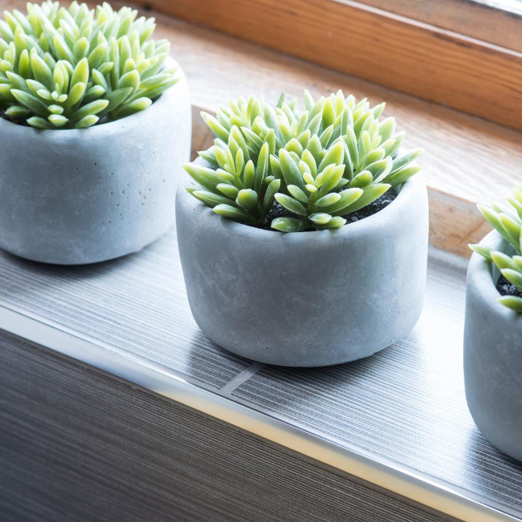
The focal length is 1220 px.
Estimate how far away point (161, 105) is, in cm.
52.2
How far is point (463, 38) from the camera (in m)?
0.596
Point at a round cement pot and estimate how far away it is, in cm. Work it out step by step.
Position in the image: (306, 281)
Opposite edges: (187, 286), (424, 277)
Span in pixels = √((424 - 187)² + (286 - 277)²) = 237 px
Actual span ≈ 9.0 cm
Distance = focal length × actual span / span in pixels = 1220 × 9.0 / 237 = 46.3 cm
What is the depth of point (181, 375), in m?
0.479
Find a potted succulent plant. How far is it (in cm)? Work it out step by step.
Position in the image: (304, 232)
Opposite edges: (293, 100), (313, 365)
Span in pixels = √((313 - 293)² + (365 - 100)²) = 266 px
Actual span ≈ 10.1 cm
Distance = focal length × actual span / span in pixels = 1220 × 10.1 / 266 = 46.3 cm
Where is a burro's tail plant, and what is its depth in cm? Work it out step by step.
Position in the image: (300, 161)
Opposite edges: (187, 171), (419, 151)
Span in pixels = √((419 - 187)² + (171 - 151)²) = 233 px
Actual span ≈ 8.8 cm
Distance = focal length × actual span / span in pixels = 1220 × 8.8 / 233 = 46.1 cm
